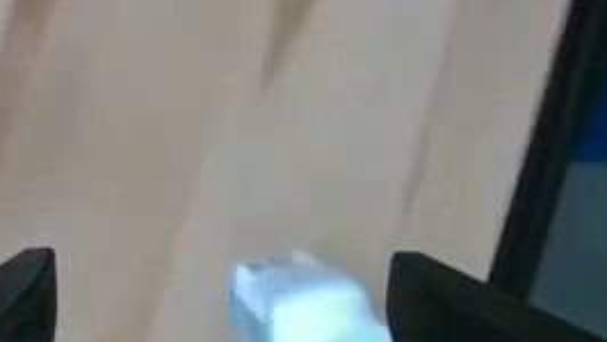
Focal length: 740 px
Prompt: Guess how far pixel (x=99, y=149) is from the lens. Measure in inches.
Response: About 11.2 in from the camera.

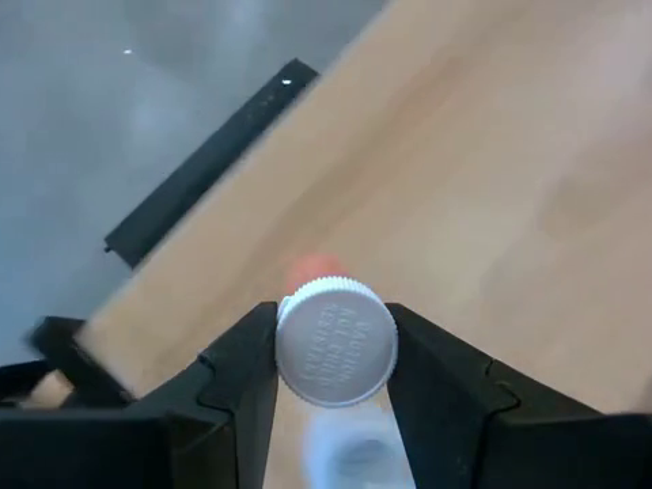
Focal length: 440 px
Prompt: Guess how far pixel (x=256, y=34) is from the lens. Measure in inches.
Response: About 52.3 in from the camera.

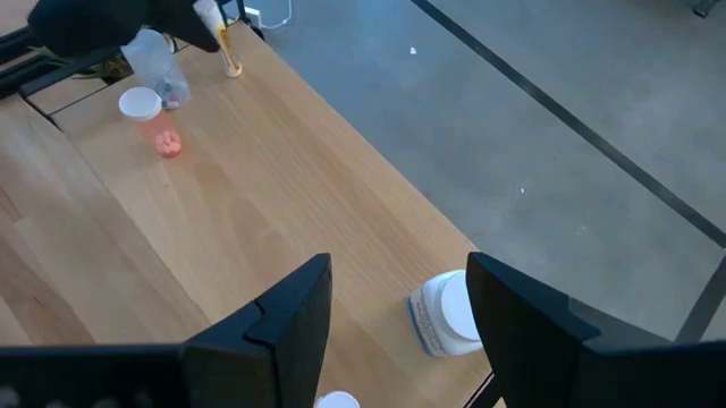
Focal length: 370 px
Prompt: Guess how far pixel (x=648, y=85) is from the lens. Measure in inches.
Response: About 74.3 in from the camera.

